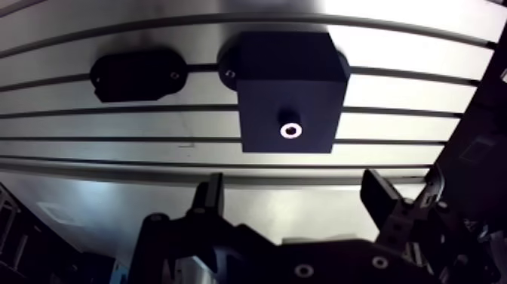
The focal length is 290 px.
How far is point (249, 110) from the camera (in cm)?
20.5
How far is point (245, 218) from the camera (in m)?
0.458
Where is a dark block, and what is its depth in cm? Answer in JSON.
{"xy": [287, 82], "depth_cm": 18.4}
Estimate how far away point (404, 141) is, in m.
0.321
